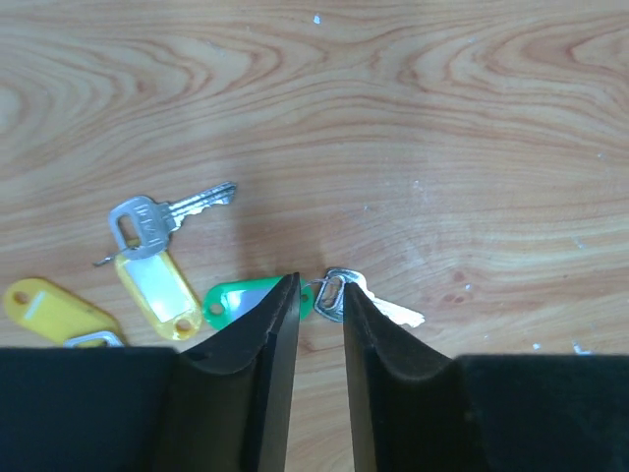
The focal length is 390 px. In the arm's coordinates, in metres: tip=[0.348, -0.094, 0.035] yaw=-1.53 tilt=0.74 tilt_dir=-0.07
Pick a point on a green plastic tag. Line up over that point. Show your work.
Green plastic tag: at (228, 300)
Spot straight below the gripper: (314, 273)
Offset right in the image: about -0.037 m
Offset up in the image: about -0.010 m
Image right, in the arm's axes = (cos(yaw), sin(yaw)) = (cos(-1.53), sin(-1.53)) = (0.041, -0.999)
Image up, in the arm's axes = (-sin(yaw), cos(yaw)) = (0.999, 0.041)
Move = offset right * image right + offset up * image up = -0.037 * (0.041, -0.999) + (-0.010) * (0.999, 0.041) = (-0.012, 0.037) m
New position = tip + move = (0.348, -0.094) + (-0.012, 0.037) = (0.336, -0.057) m
Distance to move = sqrt((-0.012)^2 + 0.037^2) = 0.039 m
Lined up to begin with (within 0.02 m)? 0.039 >= 0.02, so no
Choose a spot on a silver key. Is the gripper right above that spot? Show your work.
Silver key: at (335, 307)
Spot straight below the gripper: (314, 273)
Offset right in the image: about 0.010 m
Offset up in the image: about -0.015 m
Image right, in the arm's axes = (cos(yaw), sin(yaw)) = (cos(-1.53), sin(-1.53)) = (0.041, -0.999)
Image up, in the arm's axes = (-sin(yaw), cos(yaw)) = (0.999, 0.041)
Move = offset right * image right + offset up * image up = 0.010 * (0.041, -0.999) + (-0.015) * (0.999, 0.041) = (-0.015, -0.011) m
New position = tip + move = (0.348, -0.094) + (-0.015, -0.011) = (0.333, -0.105) m
Distance to move = sqrt((-0.015)^2 + (-0.011)^2) = 0.019 m
Lined up (within 0.02 m)? 0.019 < 0.02, so yes
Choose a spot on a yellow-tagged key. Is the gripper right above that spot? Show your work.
Yellow-tagged key: at (37, 305)
Spot straight below the gripper: (314, 273)
Offset right in the image: about -0.117 m
Offset up in the image: about -0.012 m
Image right, in the arm's axes = (cos(yaw), sin(yaw)) = (cos(-1.53), sin(-1.53)) = (0.041, -0.999)
Image up, in the arm's axes = (-sin(yaw), cos(yaw)) = (0.999, 0.041)
Move = offset right * image right + offset up * image up = -0.117 * (0.041, -0.999) + (-0.012) * (0.999, 0.041) = (-0.017, 0.116) m
New position = tip + move = (0.348, -0.094) + (-0.017, 0.116) = (0.331, 0.022) m
Distance to move = sqrt((-0.017)^2 + 0.116^2) = 0.117 m
Lined up (within 0.02 m)? 0.117 >= 0.02, so no
